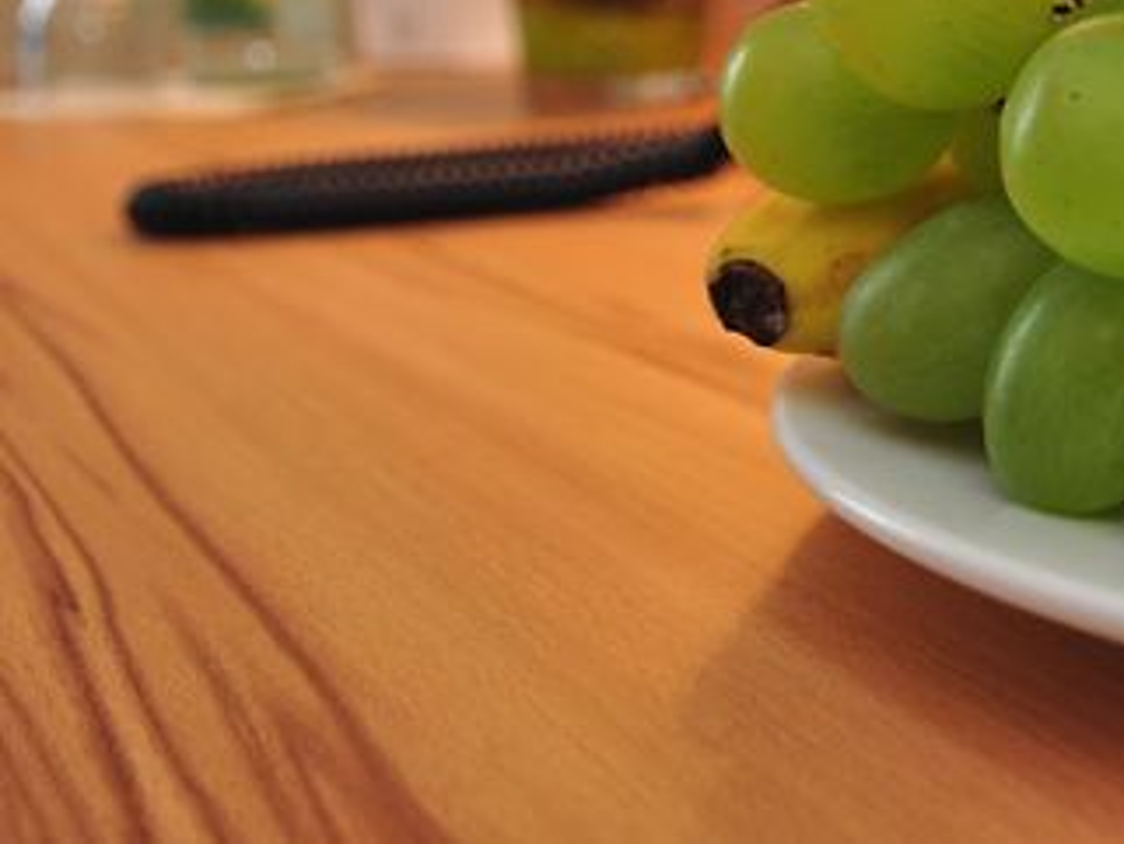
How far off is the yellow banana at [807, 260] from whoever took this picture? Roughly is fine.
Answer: 10 in
